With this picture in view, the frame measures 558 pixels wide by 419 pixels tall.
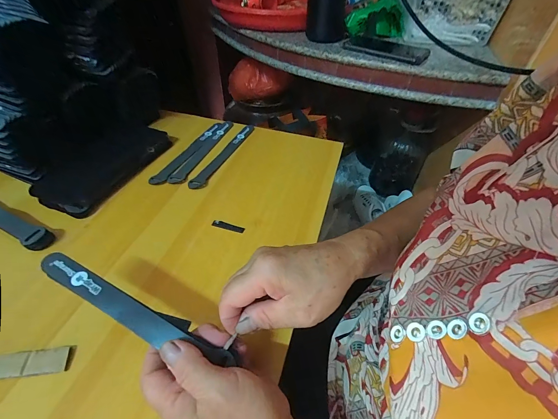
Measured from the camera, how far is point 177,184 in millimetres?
431

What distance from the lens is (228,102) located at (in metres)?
1.139

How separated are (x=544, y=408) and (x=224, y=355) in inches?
7.20

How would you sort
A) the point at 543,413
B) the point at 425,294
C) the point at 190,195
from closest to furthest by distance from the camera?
1. the point at 543,413
2. the point at 425,294
3. the point at 190,195

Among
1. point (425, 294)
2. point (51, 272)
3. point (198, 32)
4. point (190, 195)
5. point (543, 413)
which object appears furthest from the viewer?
point (198, 32)

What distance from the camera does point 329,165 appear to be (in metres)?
0.494

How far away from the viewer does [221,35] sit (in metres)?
0.844

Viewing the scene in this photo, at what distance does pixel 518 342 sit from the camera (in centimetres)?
14.1

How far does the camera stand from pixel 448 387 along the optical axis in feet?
0.512

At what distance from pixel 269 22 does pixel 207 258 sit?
601mm

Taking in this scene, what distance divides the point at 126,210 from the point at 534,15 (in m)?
0.851

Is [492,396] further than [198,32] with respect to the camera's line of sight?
No

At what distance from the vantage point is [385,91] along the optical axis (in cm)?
60.8

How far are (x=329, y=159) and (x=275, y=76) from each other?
1.747 feet

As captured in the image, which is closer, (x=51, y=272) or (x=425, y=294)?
(x=425, y=294)

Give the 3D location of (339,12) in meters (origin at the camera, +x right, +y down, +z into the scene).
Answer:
(0.160, -0.521, 0.756)

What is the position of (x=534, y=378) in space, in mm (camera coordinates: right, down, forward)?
(117, 77, 131)

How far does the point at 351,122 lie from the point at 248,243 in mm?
928

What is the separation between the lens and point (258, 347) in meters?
0.260

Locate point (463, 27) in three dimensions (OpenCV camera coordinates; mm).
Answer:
(407, -402, 631)

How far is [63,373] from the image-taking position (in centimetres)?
25.5

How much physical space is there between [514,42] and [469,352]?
0.755 metres

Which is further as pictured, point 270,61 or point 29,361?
point 270,61
